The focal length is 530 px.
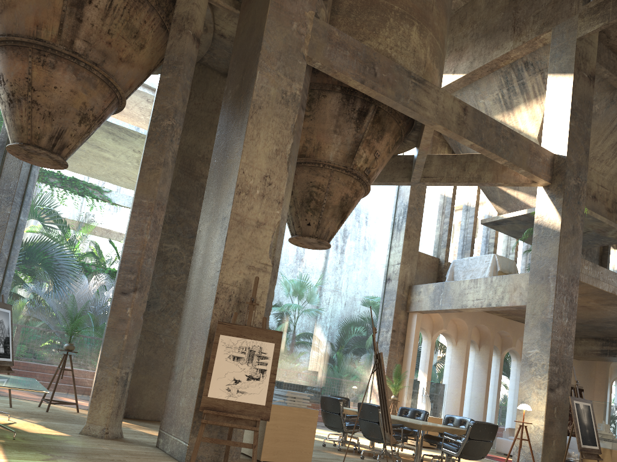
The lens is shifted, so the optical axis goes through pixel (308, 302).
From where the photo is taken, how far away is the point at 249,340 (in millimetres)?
5525

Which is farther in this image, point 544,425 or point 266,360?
point 544,425

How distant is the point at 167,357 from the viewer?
9.38 m

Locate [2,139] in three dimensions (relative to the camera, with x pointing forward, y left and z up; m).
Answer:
(32.91, 19.01, 10.16)

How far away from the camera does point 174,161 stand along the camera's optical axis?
7.31 metres

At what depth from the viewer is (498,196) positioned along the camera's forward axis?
1462 centimetres

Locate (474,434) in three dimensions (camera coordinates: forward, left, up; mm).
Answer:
(7643, -2396, -1910)

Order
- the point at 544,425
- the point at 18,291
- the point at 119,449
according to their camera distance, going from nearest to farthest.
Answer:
1. the point at 119,449
2. the point at 544,425
3. the point at 18,291

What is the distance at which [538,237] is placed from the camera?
34.7ft

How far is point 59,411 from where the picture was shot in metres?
8.44

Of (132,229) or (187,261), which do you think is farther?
(187,261)

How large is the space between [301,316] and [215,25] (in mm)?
47319

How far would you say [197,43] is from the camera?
24.8 feet

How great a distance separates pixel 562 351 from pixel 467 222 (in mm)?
6560

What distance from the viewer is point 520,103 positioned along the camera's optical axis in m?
13.0

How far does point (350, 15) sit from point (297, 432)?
21.6 ft

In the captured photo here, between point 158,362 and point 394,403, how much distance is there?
6.77 meters

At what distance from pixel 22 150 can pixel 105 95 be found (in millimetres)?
1402

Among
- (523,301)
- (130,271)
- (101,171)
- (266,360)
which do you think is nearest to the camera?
(266,360)

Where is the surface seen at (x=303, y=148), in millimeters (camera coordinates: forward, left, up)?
(9340, 80, 2714)

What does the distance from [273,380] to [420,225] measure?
10172 mm

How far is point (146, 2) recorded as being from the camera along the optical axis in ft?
24.4

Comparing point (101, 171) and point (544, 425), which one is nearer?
point (544, 425)
